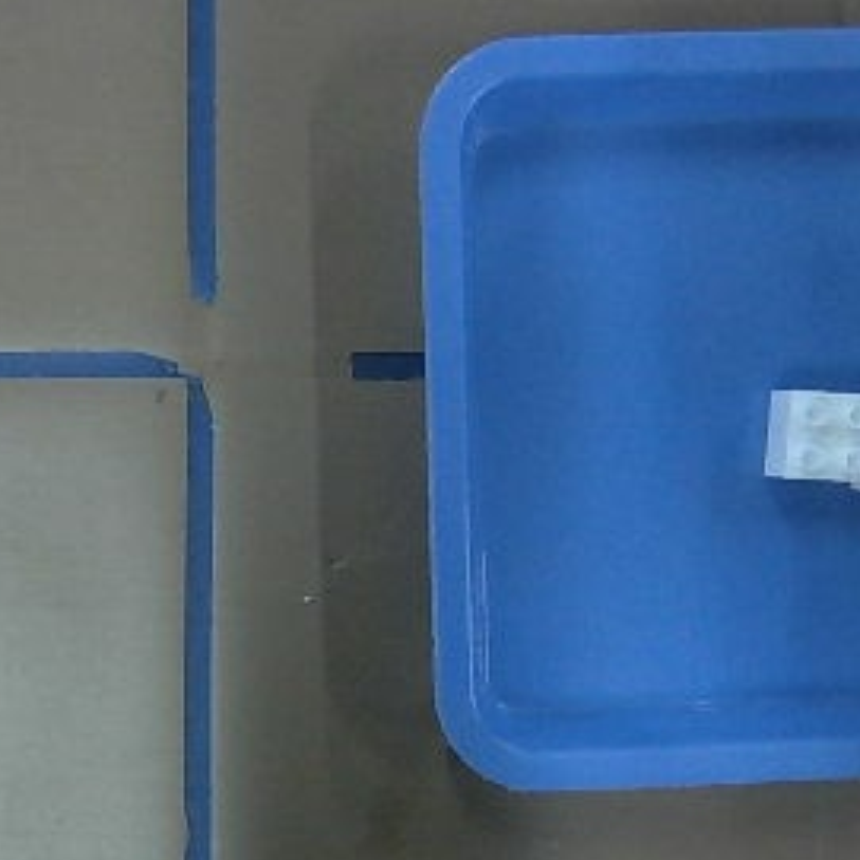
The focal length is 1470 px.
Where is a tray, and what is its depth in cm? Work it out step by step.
Position in the image: (680, 226)
Edges: (818, 33), (837, 776)
Size in the image = sqrt((837 - 818)**2 + (776 - 33)**2) = 743 px
Actual size ~ 26.2 cm
Distance from the camera = focal length * actual size / size in the image = 1470 * 26.2 / 743 = 51.8 cm
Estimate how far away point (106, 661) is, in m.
0.550
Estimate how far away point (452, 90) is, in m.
0.507
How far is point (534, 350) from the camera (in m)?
0.545
